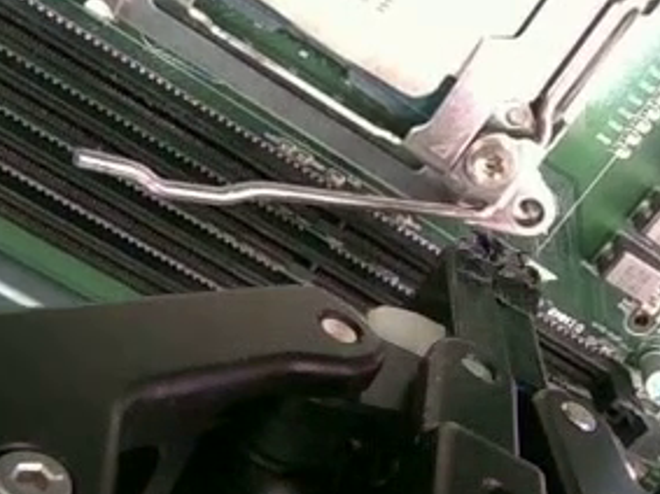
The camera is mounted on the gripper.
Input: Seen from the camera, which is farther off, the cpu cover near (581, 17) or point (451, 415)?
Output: cpu cover near (581, 17)
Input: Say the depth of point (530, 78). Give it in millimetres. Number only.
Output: 151
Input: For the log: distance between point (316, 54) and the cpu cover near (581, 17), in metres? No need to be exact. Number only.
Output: 0.04
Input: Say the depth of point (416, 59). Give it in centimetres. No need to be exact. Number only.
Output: 15
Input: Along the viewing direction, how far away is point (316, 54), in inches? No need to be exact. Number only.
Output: 6
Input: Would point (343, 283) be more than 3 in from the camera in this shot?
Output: Yes.
